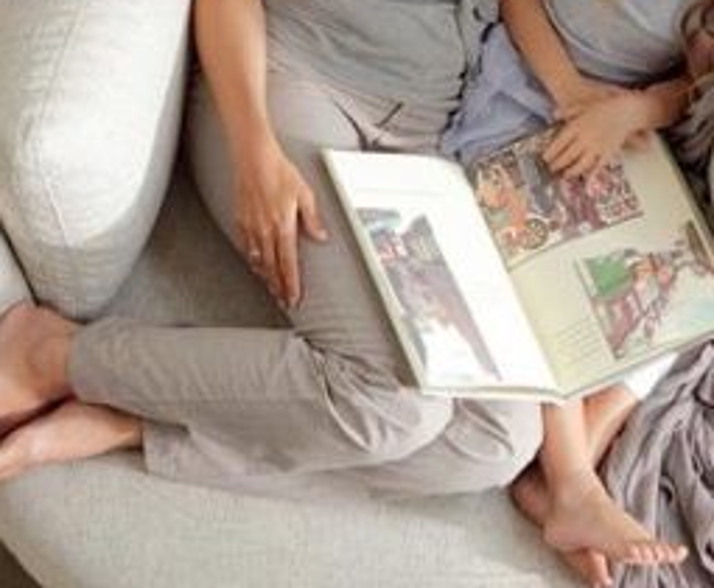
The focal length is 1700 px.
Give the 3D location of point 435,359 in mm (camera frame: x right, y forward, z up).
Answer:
(76, 1669, -63)

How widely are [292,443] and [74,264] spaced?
28 cm

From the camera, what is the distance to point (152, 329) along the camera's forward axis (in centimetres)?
170

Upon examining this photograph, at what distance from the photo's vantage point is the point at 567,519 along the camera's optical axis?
1715 millimetres

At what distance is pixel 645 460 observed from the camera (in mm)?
1780

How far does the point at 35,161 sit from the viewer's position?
1.59m

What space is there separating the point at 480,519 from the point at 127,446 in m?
0.37

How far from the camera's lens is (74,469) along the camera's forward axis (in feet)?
5.62

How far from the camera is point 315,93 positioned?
1.80 meters

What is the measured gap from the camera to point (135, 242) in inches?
68.8

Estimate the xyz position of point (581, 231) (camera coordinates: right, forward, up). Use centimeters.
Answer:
(24, 184, 7)

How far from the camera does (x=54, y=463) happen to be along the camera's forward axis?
1705 mm

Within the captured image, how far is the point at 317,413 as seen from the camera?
1.66 meters

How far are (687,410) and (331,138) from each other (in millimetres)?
465

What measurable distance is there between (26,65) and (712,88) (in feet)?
2.37

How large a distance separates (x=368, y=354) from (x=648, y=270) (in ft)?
1.11

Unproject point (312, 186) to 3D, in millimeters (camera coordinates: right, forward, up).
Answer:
(-46, 1735, 110)

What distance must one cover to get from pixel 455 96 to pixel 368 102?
0.36 feet
